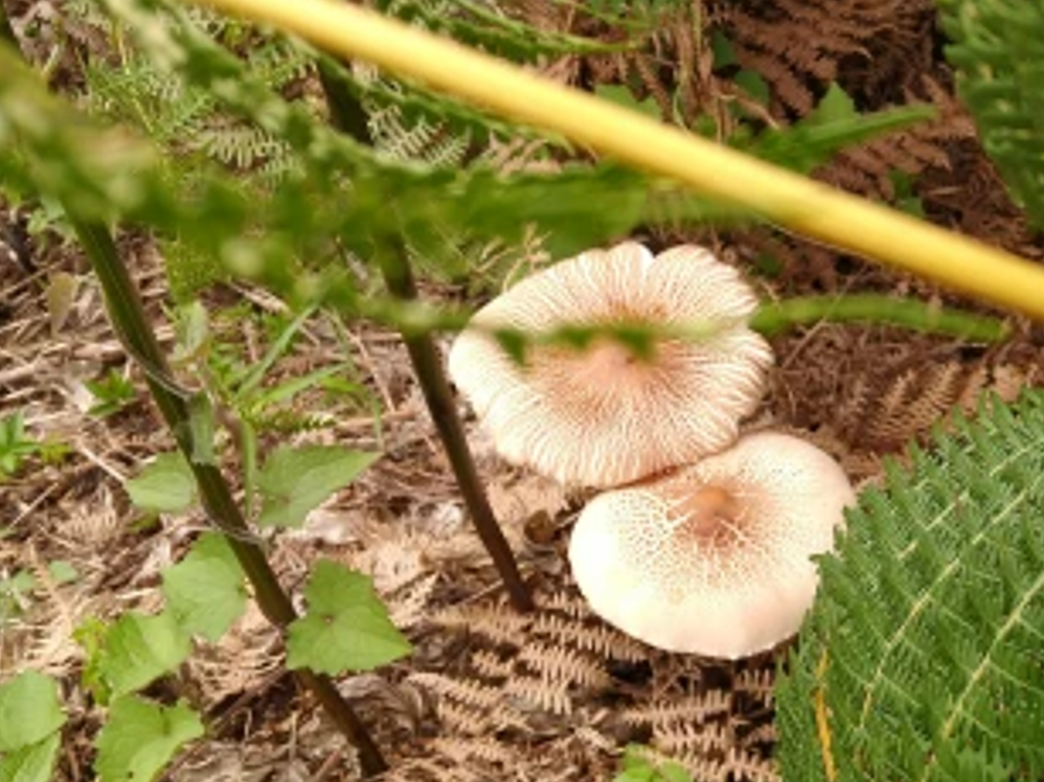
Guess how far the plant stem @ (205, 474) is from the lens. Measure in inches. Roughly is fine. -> roughly 23 inches
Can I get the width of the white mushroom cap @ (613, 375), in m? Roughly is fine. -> roughly 0.11 meters
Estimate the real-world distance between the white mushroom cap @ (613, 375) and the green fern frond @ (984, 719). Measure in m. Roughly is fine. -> roughly 0.31 meters
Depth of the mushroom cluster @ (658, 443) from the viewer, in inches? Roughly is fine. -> roughly 30 inches
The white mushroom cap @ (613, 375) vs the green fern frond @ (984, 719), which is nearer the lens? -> the green fern frond
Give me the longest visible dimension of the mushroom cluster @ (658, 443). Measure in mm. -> roughly 153 millimeters
